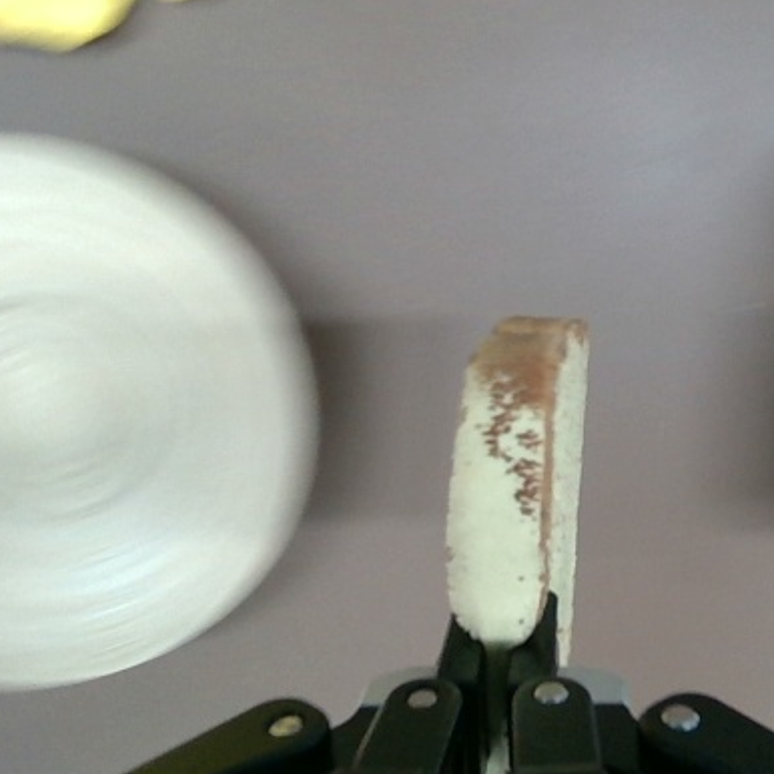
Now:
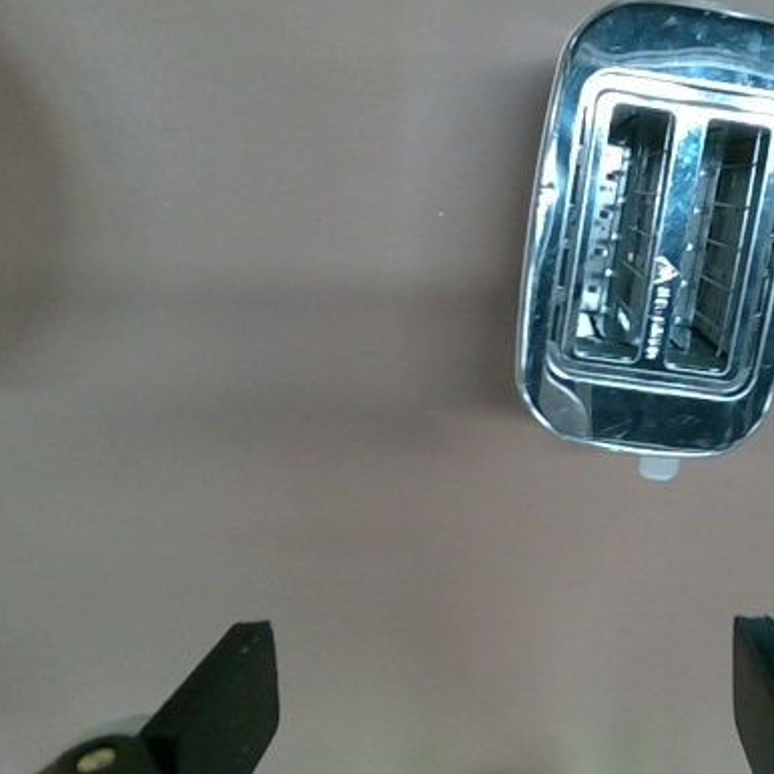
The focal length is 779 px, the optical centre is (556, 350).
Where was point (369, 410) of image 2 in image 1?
[637, 543]
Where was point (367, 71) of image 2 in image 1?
[654, 149]
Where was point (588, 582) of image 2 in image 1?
out of view
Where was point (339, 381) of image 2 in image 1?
[604, 513]
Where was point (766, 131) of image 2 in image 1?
out of view
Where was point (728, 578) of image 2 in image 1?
out of view
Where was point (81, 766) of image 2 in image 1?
on the gripper
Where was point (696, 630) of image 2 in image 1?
out of view
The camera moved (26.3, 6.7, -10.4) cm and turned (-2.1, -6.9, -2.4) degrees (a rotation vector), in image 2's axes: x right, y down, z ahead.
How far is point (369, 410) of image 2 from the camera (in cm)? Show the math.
Same point in image 1: (637, 543)
Lens distortion: small
With the camera's turn undone = (637, 543) rotated by (2.1, 6.9, 2.4) degrees = (725, 522)
Disparity in x = 725 − 369 = 356 px
Pixels from centre = 725 − 556 = 169 px
Depth = (focal length × move right − pixels from centre × move ahead) ÷ disparity = (779 × 26.3 − 169 × (-10.4)) ÷ 356 = (20487.7 − (-1757.6)) ÷ 356 = 22245.3 ÷ 356 = 62.5 cm
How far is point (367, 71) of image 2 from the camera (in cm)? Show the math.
Same point in image 1: (654, 149)
Lens distortion: small
With the camera's turn undone = (654, 149) rotated by (2.1, 6.9, 2.4) degrees = (762, 120)
Disparity in x = 762 − 367 = 395 px
Pixels from centre = 762 − 556 = 206 px
Depth = (focal length × move right − pixels from centre × move ahead) ÷ disparity = (779 × 26.3 − 206 × (-10.4)) ÷ 395 = (20487.7 − (-2142.4)) ÷ 395 = 22630.1 ÷ 395 = 57.3 cm
